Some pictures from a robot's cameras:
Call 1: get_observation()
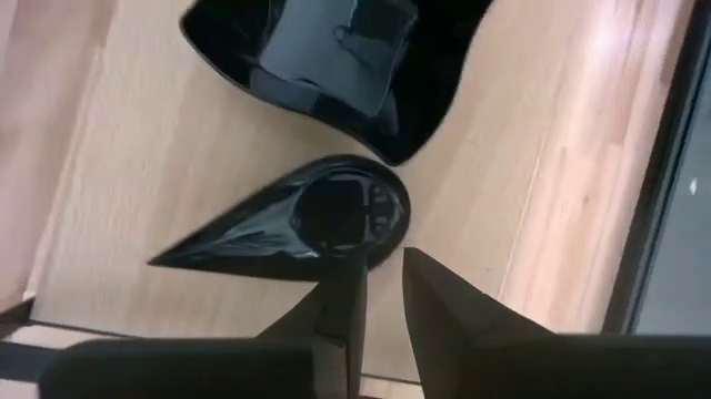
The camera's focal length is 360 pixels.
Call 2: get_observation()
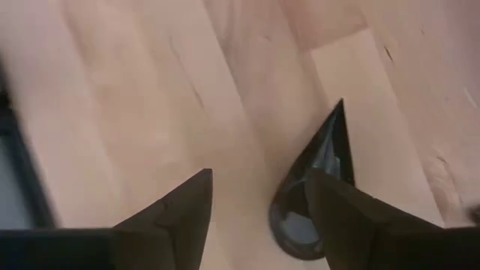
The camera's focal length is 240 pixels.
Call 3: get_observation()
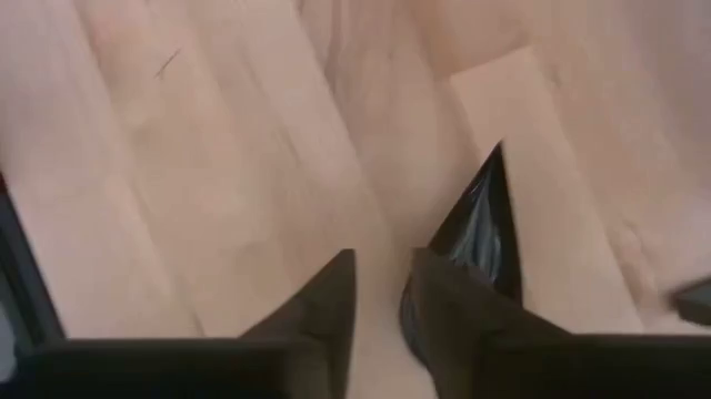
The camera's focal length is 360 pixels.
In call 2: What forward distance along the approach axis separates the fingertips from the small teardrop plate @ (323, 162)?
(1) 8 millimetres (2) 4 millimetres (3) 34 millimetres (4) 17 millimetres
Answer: 3
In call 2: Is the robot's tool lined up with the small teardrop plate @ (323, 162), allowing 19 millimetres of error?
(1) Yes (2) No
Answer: 2
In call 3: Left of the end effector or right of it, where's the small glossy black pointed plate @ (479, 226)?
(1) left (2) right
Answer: 2
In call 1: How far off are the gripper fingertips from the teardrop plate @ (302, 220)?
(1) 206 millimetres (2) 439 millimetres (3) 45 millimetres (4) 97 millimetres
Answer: 3
